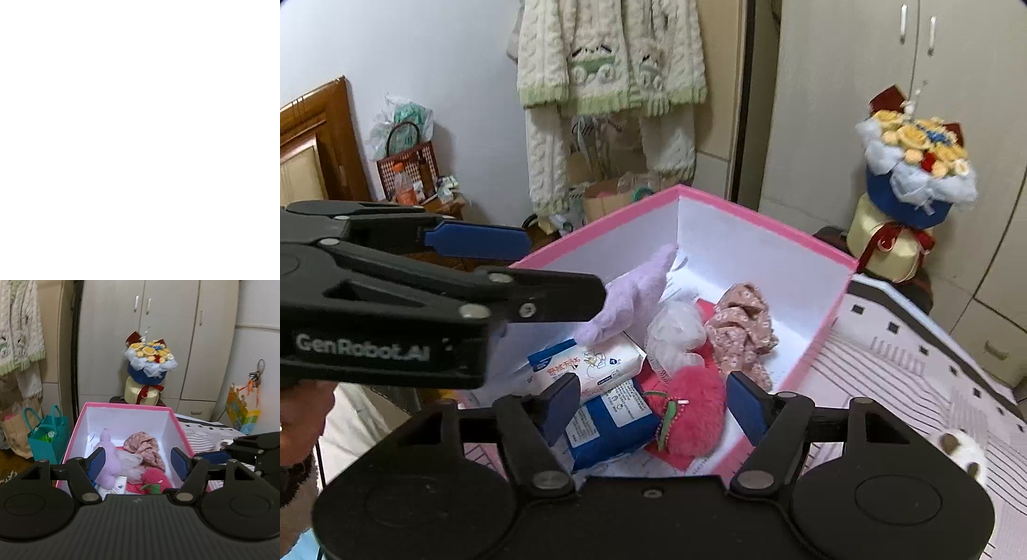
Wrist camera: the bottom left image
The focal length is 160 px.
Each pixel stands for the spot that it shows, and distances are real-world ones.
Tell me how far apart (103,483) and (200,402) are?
111.6cm

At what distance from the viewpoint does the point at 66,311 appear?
0.846m

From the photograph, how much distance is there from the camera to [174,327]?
858mm

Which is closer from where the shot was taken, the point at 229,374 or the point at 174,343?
the point at 174,343

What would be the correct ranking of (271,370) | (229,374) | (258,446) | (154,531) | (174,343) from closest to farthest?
(154,531)
(258,446)
(271,370)
(174,343)
(229,374)

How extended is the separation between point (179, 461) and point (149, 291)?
97.7 cm

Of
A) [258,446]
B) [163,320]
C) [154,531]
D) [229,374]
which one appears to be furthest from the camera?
[229,374]

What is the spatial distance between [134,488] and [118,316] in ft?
2.875

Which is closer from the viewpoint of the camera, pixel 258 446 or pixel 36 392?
pixel 258 446

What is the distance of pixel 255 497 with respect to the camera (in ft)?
0.167

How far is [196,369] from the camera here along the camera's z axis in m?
1.031

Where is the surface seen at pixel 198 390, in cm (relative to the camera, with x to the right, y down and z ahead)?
(44.0, -21.9, 112.7)

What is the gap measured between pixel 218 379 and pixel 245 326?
0.473 metres

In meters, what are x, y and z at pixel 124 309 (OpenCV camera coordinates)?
(-0.085, -0.631, 0.759)

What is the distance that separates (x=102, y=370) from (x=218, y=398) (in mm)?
921

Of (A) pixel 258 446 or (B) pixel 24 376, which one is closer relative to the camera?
(A) pixel 258 446

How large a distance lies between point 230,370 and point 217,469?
1227 millimetres

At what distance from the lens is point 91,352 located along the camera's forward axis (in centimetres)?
86.6

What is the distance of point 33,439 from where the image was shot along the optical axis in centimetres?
81.6

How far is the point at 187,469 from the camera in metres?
0.106

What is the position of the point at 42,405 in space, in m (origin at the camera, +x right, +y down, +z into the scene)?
(-0.764, -0.110, 1.102)

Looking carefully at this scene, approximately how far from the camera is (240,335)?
0.892 metres

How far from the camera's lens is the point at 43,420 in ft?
3.144
